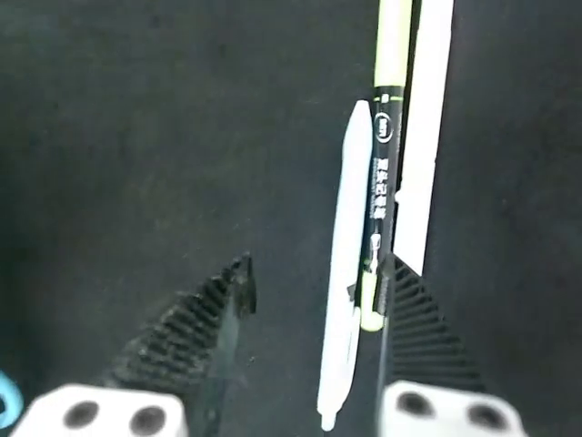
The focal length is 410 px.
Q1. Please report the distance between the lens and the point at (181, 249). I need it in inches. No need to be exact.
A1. 7

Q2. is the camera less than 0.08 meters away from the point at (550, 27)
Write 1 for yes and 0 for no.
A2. 0

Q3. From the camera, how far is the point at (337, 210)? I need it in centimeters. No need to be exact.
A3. 17

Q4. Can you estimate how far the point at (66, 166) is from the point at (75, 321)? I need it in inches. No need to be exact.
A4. 3

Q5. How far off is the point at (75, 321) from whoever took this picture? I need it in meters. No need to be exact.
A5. 0.18

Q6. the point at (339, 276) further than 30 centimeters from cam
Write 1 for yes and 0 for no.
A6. 0

